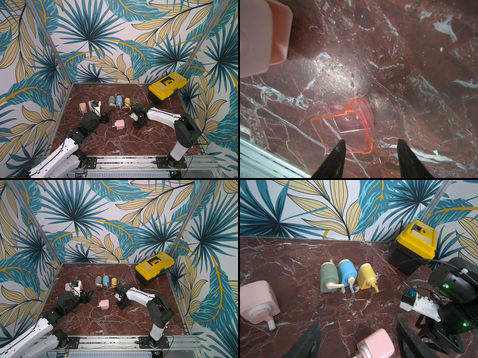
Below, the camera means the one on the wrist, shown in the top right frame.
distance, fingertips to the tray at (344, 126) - 6.4 centimetres
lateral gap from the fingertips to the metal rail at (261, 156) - 21.6 centimetres left
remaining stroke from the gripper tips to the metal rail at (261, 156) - 5.6 centimetres
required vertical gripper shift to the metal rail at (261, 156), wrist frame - 11.3 centimetres down
